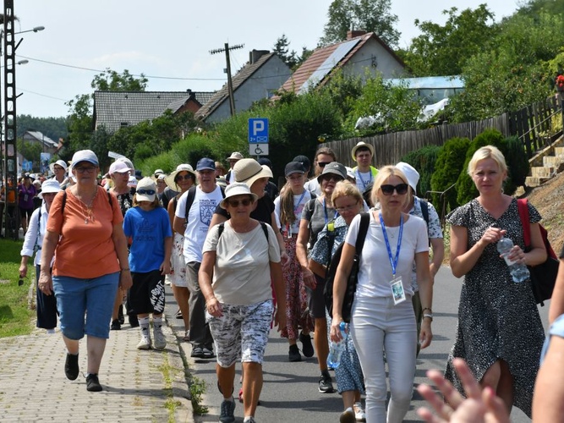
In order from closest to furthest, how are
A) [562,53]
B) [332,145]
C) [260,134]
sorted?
[260,134] → [332,145] → [562,53]

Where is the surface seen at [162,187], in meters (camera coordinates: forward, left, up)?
(17.53, 1.95, 0.39)

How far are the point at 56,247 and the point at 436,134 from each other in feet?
69.7

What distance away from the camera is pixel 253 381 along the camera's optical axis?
23.4 feet

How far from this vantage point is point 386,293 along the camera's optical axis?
6138mm

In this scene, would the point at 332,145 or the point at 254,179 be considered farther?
the point at 332,145

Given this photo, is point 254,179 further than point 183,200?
No

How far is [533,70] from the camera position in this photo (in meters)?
38.1

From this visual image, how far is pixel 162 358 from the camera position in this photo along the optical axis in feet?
32.6

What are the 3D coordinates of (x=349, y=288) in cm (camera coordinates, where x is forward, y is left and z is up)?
(625, -39, -45)

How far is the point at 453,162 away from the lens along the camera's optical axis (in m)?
23.0

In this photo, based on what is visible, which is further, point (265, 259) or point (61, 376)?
point (61, 376)

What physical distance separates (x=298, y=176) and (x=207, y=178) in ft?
3.79

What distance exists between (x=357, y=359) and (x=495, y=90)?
96.1 ft

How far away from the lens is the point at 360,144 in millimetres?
10087

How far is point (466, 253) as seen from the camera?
592 cm

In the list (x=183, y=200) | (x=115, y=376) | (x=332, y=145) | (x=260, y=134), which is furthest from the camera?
(x=332, y=145)

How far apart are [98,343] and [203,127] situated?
5817 centimetres

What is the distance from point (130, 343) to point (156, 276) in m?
0.76

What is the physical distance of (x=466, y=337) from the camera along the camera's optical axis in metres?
6.04

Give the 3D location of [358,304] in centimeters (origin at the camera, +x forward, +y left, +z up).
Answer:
(622, -45, -54)

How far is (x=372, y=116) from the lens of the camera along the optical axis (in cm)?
3729

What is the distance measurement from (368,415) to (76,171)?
3265 millimetres
